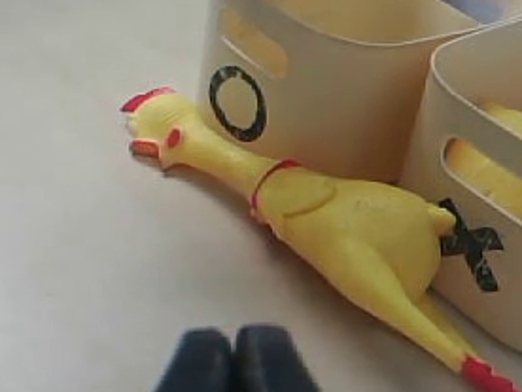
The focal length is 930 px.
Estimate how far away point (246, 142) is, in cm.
68.4
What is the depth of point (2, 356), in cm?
51.5
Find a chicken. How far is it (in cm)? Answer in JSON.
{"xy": [369, 237], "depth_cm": 54.5}
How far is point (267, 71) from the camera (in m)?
0.643
